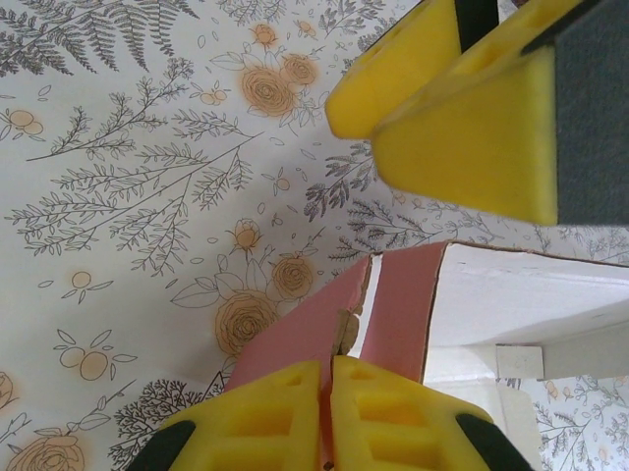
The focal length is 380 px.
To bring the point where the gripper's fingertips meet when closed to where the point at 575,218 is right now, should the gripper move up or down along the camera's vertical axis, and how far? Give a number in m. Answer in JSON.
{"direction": "up", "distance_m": 0.038}

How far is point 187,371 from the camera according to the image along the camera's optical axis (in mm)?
196

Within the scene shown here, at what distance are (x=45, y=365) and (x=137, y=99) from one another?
15.8cm

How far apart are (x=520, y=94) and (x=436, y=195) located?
27mm

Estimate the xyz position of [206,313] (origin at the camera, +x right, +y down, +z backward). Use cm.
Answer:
(-6.1, 4.3, -21.1)

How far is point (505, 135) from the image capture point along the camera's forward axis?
0.07 meters

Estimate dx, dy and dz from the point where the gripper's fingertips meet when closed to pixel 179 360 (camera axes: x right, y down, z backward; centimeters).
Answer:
(-7.3, 3.0, -10.2)

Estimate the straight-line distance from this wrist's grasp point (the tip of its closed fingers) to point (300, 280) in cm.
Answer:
15.0

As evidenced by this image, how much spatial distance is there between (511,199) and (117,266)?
0.19 meters

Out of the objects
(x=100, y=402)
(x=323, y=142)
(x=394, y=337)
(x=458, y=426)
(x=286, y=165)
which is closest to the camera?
(x=458, y=426)

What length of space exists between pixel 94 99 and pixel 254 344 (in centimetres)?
17.2

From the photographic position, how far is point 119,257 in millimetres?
200

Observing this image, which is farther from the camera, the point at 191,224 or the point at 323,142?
the point at 323,142

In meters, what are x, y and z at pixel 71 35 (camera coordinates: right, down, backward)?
(-0.150, -0.122, -0.231)

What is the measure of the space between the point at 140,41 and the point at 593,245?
1.547ft

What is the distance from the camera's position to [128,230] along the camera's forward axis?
8.15 inches

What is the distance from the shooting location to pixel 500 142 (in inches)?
2.88

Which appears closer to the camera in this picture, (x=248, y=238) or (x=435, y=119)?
(x=435, y=119)

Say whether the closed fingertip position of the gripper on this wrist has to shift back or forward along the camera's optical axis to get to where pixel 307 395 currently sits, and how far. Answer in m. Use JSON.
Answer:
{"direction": "back", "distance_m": 0.022}

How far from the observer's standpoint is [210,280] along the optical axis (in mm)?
218

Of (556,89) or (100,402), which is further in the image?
(100,402)

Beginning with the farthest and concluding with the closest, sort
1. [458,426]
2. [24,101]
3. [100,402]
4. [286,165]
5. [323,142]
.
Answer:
1. [323,142]
2. [286,165]
3. [24,101]
4. [100,402]
5. [458,426]

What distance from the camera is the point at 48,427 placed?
0.16 m

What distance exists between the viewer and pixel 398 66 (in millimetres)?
142

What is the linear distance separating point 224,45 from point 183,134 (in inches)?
3.51

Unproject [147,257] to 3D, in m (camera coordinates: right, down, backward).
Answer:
(-0.092, 0.012, -0.207)

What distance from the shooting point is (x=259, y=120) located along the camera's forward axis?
0.896 feet
